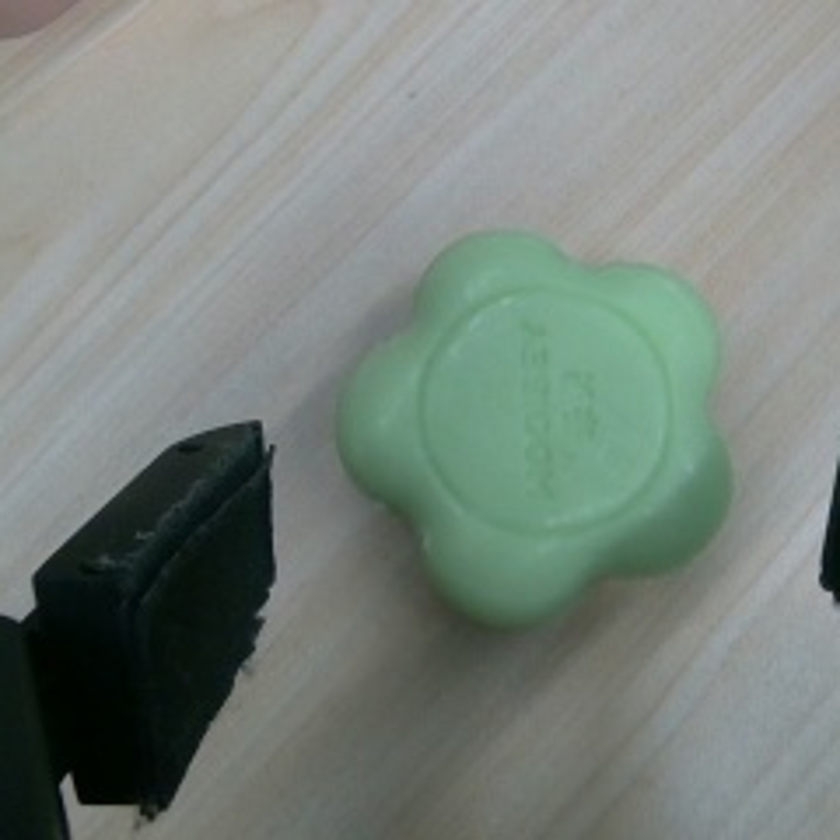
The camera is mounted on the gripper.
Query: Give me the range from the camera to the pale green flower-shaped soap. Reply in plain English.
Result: The pale green flower-shaped soap appears at a camera distance of 11.4 cm.
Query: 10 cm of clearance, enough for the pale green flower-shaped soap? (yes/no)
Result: Yes.
